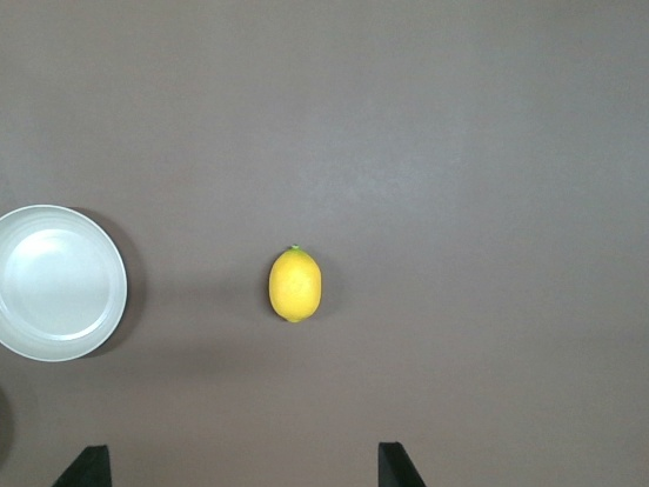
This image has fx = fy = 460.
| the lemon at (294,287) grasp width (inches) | 2.4 |
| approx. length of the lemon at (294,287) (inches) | 3.5 |
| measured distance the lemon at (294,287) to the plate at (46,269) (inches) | 12.6 |
